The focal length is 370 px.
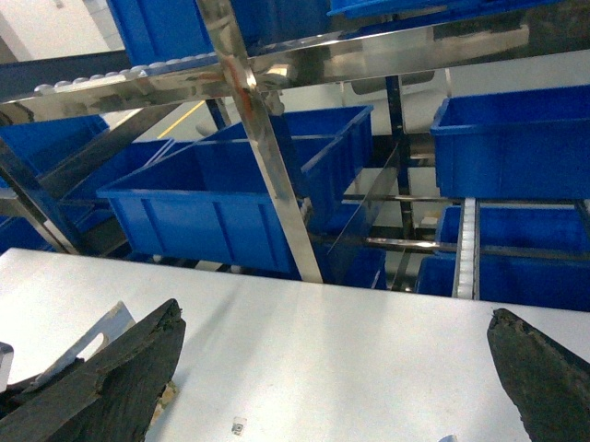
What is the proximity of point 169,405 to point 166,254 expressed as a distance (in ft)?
1.34

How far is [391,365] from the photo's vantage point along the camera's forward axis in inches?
18.21

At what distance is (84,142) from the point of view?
0.99 meters

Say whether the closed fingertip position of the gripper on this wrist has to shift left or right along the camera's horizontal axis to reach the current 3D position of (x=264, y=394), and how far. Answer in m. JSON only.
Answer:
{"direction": "left", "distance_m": 0.060}

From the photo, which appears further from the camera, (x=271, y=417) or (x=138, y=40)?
(x=138, y=40)

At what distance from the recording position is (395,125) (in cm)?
108.4

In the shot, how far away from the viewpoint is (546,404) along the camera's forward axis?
0.261 feet

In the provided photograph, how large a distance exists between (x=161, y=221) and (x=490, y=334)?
767 millimetres

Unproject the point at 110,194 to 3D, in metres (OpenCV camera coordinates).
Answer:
(-0.418, -0.077, 0.794)

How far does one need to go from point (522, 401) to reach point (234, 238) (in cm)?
65.4

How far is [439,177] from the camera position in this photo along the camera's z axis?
2.792 feet

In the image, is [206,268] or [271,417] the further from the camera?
[206,268]

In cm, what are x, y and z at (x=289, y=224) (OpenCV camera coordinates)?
(-2.1, -0.9, 52.8)

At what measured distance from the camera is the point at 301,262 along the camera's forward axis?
22.75 inches

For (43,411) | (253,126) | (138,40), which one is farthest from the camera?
(138,40)

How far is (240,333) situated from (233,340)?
1.3cm

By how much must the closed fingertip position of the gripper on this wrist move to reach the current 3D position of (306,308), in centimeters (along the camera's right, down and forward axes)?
(-0.5, 9.6, 46.3)

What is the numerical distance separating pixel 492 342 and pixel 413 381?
1.248 ft

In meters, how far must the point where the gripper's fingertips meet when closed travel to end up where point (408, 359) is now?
0.41

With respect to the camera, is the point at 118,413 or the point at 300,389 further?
the point at 300,389

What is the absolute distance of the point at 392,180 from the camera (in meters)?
1.05

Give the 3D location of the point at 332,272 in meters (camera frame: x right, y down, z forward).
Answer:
(0.051, 0.075, 0.660)

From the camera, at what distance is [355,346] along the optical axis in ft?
1.62

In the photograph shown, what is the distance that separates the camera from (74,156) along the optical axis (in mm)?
920

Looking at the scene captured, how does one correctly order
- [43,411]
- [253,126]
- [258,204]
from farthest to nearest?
[258,204] > [253,126] > [43,411]

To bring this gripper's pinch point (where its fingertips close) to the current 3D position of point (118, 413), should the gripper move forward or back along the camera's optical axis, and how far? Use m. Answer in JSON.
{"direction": "back", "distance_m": 0.031}
